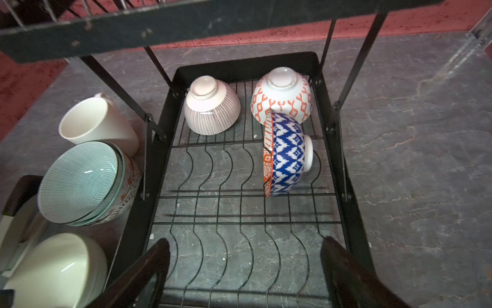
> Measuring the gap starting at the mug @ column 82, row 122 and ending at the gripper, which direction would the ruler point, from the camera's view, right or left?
Right
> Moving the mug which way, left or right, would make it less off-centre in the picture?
Right
